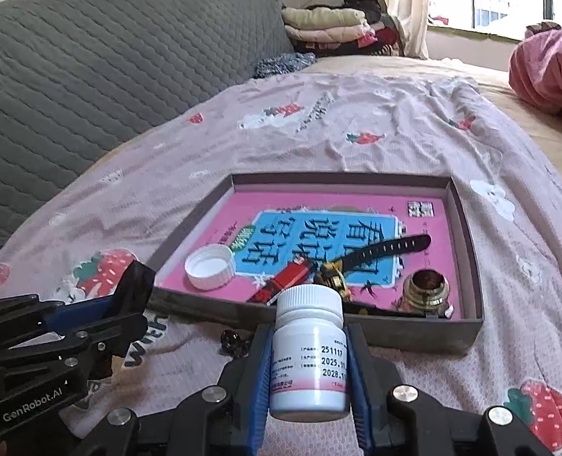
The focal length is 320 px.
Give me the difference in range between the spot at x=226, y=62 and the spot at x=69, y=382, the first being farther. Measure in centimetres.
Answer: 109.0 cm
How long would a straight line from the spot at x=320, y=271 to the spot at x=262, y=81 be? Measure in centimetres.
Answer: 102.8 cm
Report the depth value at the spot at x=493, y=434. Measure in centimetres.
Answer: 4.8 cm
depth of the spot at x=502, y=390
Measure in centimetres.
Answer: 16.2 cm
